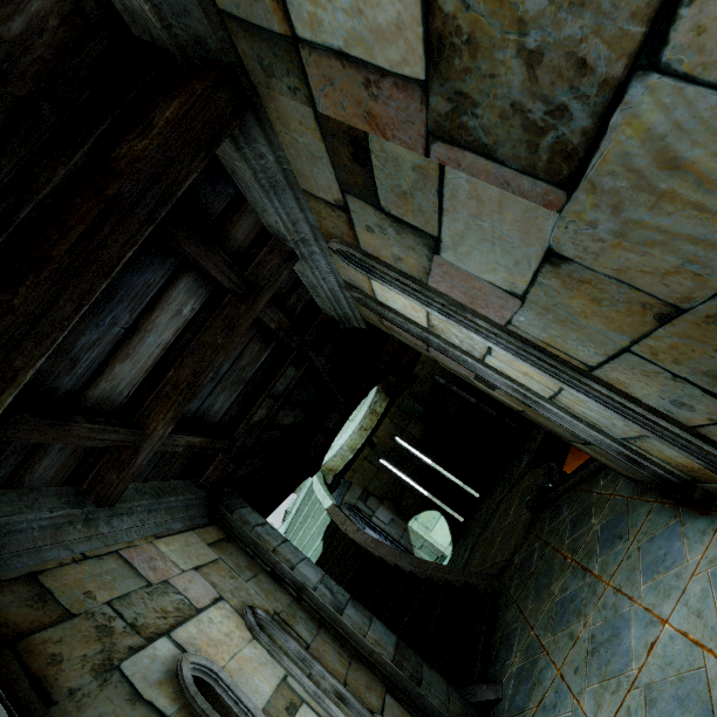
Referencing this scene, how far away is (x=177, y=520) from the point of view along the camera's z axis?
4.10 meters

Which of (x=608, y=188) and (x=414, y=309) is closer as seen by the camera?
(x=608, y=188)

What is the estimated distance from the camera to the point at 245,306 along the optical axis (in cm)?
349

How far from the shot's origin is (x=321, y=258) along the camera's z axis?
3.78 m

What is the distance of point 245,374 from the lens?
181 inches

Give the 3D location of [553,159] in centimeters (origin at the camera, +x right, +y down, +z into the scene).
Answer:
(68, -69, 132)

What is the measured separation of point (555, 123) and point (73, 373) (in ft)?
10.4

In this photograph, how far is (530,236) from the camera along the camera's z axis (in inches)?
68.0

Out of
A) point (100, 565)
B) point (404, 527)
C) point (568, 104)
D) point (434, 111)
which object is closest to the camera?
point (568, 104)

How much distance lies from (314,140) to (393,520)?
12.4 meters

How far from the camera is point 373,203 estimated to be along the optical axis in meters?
2.33

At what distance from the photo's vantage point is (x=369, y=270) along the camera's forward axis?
3.33 m

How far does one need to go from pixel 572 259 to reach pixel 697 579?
275 centimetres

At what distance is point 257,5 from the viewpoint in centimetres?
155

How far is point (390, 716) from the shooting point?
11.4ft

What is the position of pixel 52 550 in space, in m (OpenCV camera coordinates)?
(-2.26, 1.41, 2.73)

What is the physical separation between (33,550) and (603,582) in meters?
4.92

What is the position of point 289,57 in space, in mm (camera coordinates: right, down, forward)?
(-306, -1337, 1690)

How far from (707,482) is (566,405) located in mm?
1075

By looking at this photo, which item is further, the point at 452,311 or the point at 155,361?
the point at 155,361

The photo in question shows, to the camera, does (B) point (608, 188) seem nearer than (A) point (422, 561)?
Yes

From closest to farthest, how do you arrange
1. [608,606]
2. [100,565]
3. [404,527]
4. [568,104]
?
[568,104]
[100,565]
[608,606]
[404,527]

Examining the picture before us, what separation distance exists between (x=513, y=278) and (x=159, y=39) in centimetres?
216
